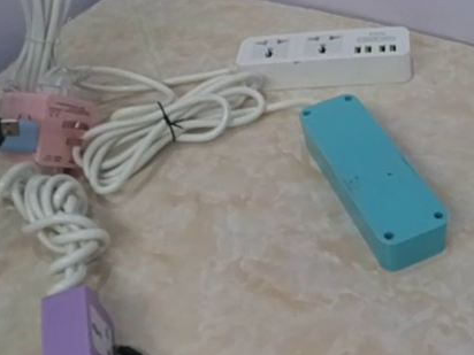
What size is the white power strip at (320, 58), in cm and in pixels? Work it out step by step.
Physical size ≈ 15.5 cm
Endpoints: (237, 64), (409, 53)
Size in the image = √((409 - 237)² + (64 - 53)²) = 172 px
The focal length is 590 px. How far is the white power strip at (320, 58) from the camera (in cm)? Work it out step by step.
Depth = focal length × physical size / size in the image = 590 × 15.5 / 172 = 53.2 cm
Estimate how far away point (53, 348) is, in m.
0.33
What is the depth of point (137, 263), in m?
0.42
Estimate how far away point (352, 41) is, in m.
0.52
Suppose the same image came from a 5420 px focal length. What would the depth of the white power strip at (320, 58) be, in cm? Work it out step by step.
Depth = focal length × physical size / size in the image = 5420 × 15.5 / 172 = 488.4 cm
